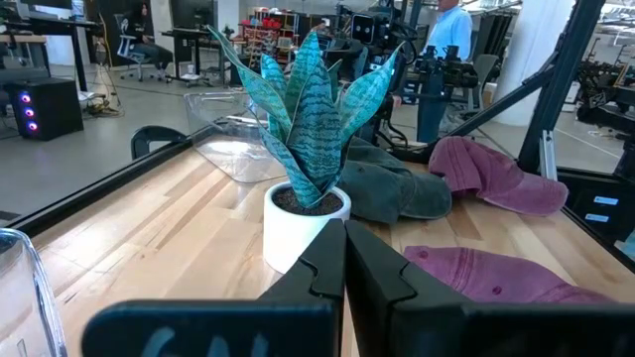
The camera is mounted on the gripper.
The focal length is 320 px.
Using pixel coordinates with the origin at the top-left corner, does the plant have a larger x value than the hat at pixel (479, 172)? No
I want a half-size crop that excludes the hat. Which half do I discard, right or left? Right
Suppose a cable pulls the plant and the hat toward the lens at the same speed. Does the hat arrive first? No
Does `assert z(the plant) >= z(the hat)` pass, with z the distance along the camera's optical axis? No
